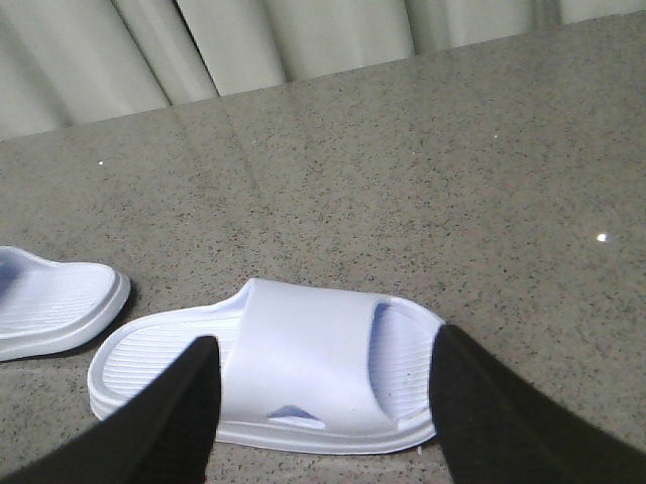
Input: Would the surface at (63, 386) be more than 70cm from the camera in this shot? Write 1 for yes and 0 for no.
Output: 0
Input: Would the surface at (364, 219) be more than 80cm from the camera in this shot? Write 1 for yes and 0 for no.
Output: 0
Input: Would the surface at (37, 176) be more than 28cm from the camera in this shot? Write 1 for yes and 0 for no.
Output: 1
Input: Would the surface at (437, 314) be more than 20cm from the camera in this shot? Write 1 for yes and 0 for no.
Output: 1
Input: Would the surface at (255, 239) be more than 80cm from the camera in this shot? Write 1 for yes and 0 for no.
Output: 0
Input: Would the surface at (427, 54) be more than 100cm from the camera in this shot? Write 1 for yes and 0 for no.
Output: 0
